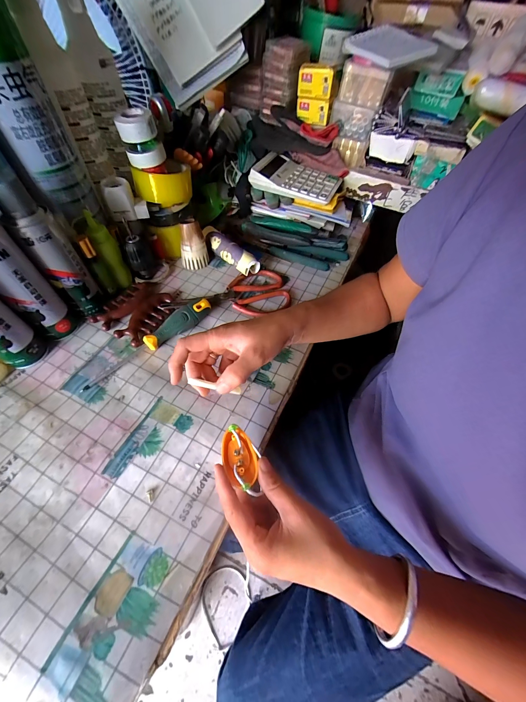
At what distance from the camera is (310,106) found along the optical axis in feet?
1.643

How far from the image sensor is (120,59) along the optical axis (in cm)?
48.5

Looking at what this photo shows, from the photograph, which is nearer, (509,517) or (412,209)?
(509,517)

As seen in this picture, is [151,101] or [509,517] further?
[151,101]

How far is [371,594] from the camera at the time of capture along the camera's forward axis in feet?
0.676

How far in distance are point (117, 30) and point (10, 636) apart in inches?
32.22

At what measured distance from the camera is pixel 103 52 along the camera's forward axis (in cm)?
34.6

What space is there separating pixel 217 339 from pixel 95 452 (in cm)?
18.7

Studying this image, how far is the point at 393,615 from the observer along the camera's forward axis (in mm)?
207

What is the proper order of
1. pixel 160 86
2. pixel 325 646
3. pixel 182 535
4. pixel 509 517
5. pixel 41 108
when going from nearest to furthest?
1. pixel 509 517
2. pixel 182 535
3. pixel 41 108
4. pixel 325 646
5. pixel 160 86

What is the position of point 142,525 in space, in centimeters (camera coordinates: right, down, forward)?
(-12.0, 17.3, 26.3)

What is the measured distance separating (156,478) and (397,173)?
0.655 metres

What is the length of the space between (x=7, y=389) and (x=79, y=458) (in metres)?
0.148

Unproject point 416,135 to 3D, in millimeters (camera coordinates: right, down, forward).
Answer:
(273, -383, 472)

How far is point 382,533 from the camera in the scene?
14.30 inches

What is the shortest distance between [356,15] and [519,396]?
2.539 ft

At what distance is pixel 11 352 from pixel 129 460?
0.683 ft

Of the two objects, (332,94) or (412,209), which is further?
(332,94)

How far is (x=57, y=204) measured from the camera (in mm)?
352

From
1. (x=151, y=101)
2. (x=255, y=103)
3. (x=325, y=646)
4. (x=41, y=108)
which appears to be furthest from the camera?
(x=255, y=103)

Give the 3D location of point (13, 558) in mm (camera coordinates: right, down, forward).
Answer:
(-229, 191, 243)

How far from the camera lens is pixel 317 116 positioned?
505mm

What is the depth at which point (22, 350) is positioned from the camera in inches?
13.40
